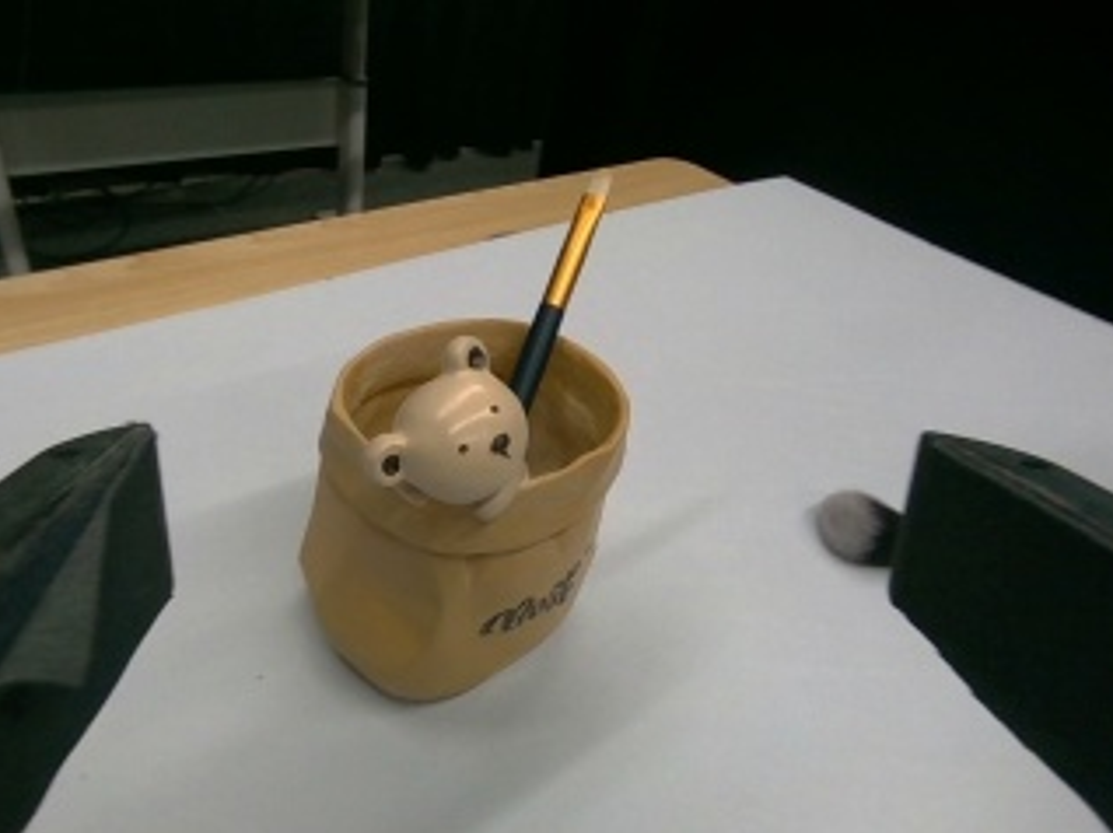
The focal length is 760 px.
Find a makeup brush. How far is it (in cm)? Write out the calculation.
Location: (855, 523)
Endpoints: (848, 562), (862, 493)
Size in the image = sqrt((862 - 848)^2 + (562 - 493)^2) = 70 px
Real size: about 2.5 cm
Distance from the camera = focal length * real size / size in the image = 760 * 2.5 / 70 = 27.1 cm
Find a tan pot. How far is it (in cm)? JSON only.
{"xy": [442, 586], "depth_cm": 17.8}
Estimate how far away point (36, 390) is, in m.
0.290
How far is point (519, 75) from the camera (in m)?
2.315
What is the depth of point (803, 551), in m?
0.272
